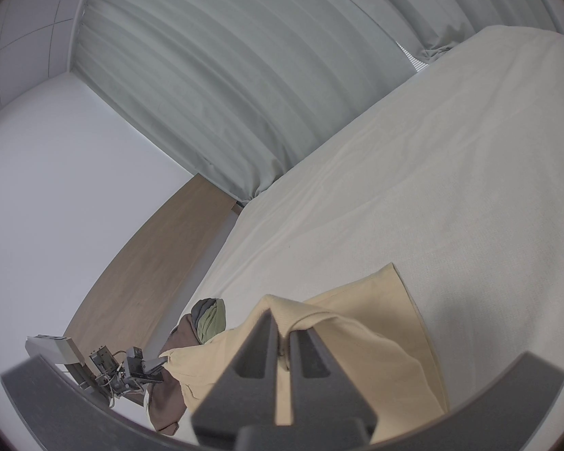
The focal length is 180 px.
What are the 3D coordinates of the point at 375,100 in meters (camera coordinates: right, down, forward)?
(0.470, -0.621, 0.695)

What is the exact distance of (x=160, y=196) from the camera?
108.8 cm

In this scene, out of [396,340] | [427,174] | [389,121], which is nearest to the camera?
[396,340]

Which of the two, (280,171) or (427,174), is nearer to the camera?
(427,174)

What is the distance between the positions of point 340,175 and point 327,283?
333 mm

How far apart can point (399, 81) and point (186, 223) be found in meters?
1.456

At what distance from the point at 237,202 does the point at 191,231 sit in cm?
46.0

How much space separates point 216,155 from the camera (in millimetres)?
1175

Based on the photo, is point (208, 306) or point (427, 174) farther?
point (208, 306)

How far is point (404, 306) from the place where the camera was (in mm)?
158

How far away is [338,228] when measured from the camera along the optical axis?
342mm

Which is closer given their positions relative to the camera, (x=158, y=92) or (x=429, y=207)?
(x=429, y=207)

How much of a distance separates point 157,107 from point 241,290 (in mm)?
1366

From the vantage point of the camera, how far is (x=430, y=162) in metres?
0.241

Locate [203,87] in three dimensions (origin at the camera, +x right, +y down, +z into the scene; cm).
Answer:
(-46.6, -81.0, 81.5)

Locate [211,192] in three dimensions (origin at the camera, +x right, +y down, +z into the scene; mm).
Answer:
(-543, -254, 1292)

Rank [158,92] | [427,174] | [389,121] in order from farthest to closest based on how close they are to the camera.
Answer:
[158,92]
[389,121]
[427,174]

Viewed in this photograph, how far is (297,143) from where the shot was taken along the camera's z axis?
3.212 feet

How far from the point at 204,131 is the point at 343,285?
4.096 feet

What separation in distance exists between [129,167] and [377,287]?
1540 mm

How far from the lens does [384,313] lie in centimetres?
16.5

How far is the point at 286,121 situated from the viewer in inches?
35.46

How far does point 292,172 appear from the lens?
99.5 cm
